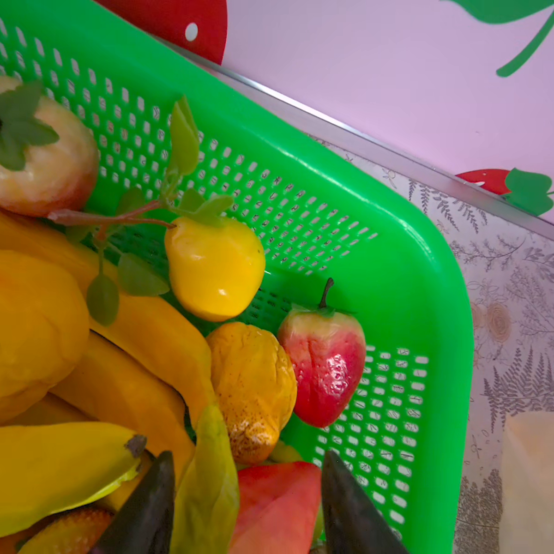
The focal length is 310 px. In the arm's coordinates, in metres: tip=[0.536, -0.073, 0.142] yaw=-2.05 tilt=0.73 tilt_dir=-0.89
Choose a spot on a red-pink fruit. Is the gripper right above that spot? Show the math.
Red-pink fruit: at (275, 513)
Going straight down, the gripper lands at: (246, 470)
Offset right in the image ≈ 0.019 m
Offset up in the image ≈ -0.022 m
Image right, in the arm's axes = (cos(yaw), sin(yaw)) = (cos(-2.05), sin(-2.05)) = (-0.461, -0.887)
Image up, in the arm's axes = (-sin(yaw), cos(yaw)) = (0.887, -0.461)
Move = offset right * image right + offset up * image up = 0.019 * (-0.461, -0.887) + (-0.022) * (0.887, -0.461) = (-0.028, -0.007) m
Goal = tip + move = (0.536, -0.073) + (-0.028, -0.007) = (0.508, -0.080) m
Distance to move = sqrt((-0.028)^2 + (-0.007)^2) = 0.029 m
Lined up (within 0.02 m)? 0.029 >= 0.02, so no
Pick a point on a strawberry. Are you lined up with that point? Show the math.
Strawberry: at (325, 370)
Going straight down, the gripper lands at: (246, 470)
Offset right in the image ≈ 0.077 m
Offset up in the image ≈ 0.023 m
Image right, in the arm's axes = (cos(yaw), sin(yaw)) = (cos(-2.05), sin(-2.05)) = (-0.461, -0.887)
Image up, in the arm's axes = (-sin(yaw), cos(yaw)) = (0.887, -0.461)
Move = offset right * image right + offset up * image up = 0.077 * (-0.461, -0.887) + 0.023 * (0.887, -0.461) = (-0.015, -0.079) m
Goal = tip + move = (0.536, -0.073) + (-0.015, -0.079) = (0.521, -0.152) m
Distance to move = sqrt((-0.015)^2 + (-0.079)^2) = 0.080 m
Lined up (within 0.02 m)? 0.080 >= 0.02, so no
